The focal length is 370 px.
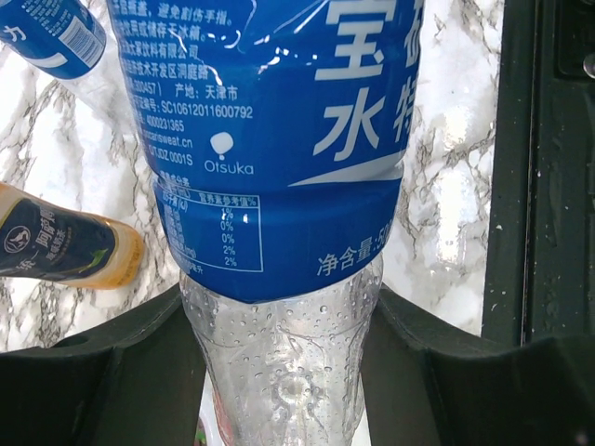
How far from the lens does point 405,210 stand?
0.33 metres

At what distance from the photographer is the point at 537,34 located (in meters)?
0.35

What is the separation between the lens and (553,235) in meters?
0.31

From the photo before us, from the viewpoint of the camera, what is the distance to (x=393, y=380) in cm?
8.3

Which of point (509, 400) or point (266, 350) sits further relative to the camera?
point (266, 350)

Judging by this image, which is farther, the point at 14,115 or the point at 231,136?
the point at 14,115

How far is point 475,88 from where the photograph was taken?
1.143ft

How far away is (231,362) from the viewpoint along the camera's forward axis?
90 mm

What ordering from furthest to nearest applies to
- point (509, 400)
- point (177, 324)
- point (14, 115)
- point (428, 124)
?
point (14, 115)
point (428, 124)
point (177, 324)
point (509, 400)

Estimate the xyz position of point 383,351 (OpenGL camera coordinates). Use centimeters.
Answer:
(2.1, -3.2, -9.2)

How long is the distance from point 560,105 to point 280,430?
37.9 cm

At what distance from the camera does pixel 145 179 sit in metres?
0.38

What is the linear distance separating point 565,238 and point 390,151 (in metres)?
0.33

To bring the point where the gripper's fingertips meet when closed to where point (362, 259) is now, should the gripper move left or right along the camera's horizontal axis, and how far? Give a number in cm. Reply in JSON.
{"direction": "right", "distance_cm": 1.9}

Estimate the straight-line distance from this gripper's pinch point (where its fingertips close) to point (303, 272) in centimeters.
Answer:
8.4

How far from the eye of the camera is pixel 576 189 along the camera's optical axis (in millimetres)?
318

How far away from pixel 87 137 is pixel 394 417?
42.9 cm

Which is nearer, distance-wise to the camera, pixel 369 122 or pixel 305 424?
pixel 369 122

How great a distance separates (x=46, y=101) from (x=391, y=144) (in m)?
0.49

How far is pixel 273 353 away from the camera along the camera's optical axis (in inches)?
3.36

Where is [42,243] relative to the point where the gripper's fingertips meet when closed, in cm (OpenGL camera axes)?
(-16.6, 0.8, -9.1)

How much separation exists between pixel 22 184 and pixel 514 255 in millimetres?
504

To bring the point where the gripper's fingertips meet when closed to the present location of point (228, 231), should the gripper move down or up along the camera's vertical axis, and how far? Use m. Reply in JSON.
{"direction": "up", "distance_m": 0.018}

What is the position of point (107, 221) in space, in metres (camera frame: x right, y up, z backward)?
(-0.167, 0.005, -0.313)

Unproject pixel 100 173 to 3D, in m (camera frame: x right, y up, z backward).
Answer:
(-0.212, 0.058, -0.384)

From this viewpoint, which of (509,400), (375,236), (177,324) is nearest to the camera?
(509,400)

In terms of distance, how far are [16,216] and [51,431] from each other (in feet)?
0.70
